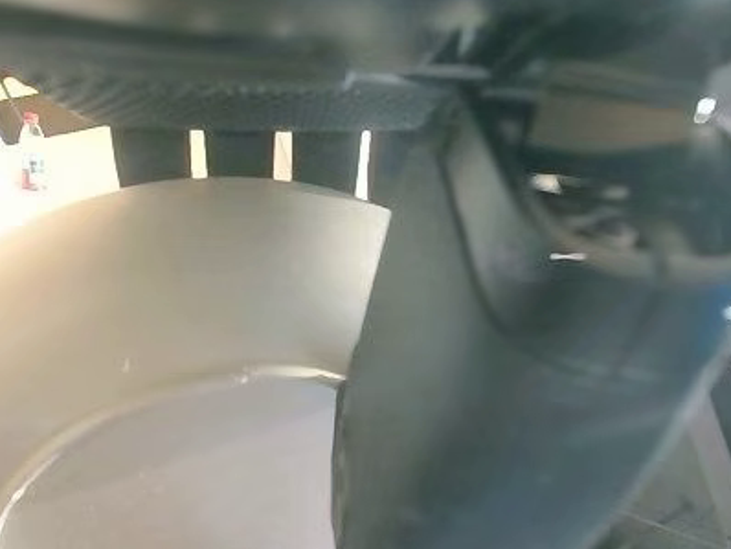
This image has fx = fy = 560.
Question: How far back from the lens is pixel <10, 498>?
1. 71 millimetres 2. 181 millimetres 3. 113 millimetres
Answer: 3

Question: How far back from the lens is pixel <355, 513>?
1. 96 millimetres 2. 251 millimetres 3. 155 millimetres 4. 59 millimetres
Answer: 1

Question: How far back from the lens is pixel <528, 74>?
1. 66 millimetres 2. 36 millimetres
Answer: 1

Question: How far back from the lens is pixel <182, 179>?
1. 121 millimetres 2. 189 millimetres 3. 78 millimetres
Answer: 1

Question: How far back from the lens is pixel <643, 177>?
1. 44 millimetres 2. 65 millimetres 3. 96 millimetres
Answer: 2

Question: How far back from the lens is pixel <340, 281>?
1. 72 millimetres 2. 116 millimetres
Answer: 2

